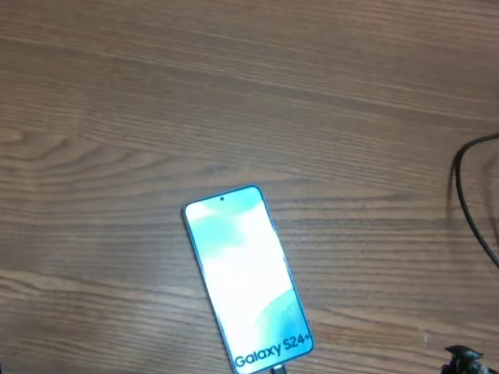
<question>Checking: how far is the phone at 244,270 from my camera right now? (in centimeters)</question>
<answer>37.3 centimeters</answer>
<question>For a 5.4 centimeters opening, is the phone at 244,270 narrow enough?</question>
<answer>no</answer>
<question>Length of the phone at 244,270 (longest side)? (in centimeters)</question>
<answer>15.6 centimeters</answer>
